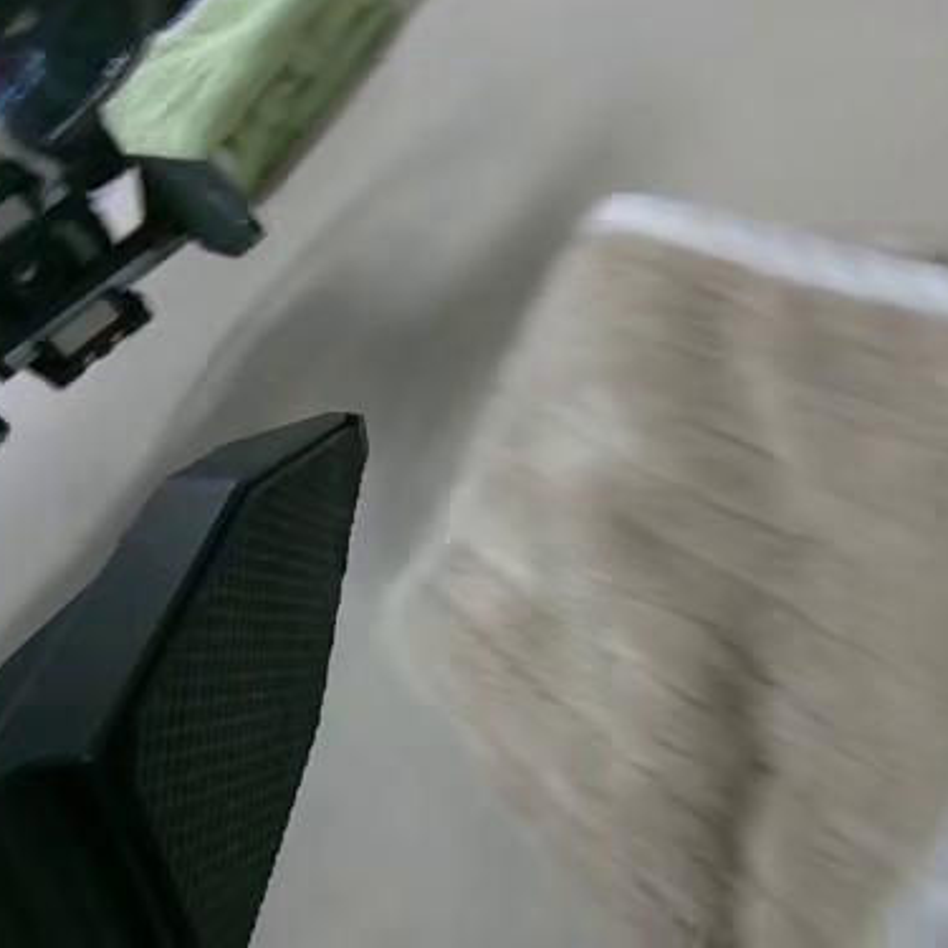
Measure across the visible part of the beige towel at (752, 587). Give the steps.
Actual span ≈ 13.2 cm
Edges: (597, 888), (920, 264)
Span in pixels = sqrt((920 - 597)^2 + (888 - 264)^2) = 703 px
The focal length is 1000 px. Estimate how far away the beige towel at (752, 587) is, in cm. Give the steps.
Distance from the camera = focal length * actual span / span in pixels = 1000 * 13.2 / 703 = 18.8 cm
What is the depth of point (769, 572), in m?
0.184
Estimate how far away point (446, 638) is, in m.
0.230
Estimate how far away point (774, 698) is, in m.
0.170
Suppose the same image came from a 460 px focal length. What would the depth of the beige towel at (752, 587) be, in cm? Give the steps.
Distance from the camera = focal length * actual span / span in pixels = 460 * 13.2 / 703 = 8.6 cm
